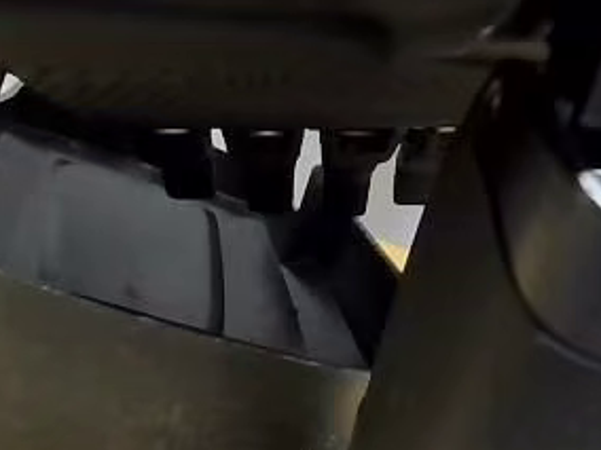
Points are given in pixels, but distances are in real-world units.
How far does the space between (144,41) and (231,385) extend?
5.5 centimetres

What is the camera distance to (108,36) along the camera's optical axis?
0.063 meters

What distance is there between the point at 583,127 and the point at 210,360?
0.206 ft

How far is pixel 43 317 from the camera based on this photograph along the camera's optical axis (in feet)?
0.310

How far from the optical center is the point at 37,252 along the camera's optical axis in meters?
0.176

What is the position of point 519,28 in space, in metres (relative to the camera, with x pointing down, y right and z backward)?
(-0.018, 0.020, -0.059)

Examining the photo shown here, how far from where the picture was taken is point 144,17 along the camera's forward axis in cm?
6.0

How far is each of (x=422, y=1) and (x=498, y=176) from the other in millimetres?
17

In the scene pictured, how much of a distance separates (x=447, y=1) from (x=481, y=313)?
0.028m

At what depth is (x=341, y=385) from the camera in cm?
10.3

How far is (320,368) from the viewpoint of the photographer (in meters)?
0.101

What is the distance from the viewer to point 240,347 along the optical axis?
0.097 m

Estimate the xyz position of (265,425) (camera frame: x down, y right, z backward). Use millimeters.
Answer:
(32, -6, -100)

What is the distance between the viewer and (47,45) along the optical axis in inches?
2.55

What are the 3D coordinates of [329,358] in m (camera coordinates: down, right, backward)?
(0.036, 0.008, -0.172)

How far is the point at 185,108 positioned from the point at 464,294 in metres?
0.047

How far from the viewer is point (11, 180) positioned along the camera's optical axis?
0.634ft

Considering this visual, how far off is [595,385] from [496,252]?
1.5cm
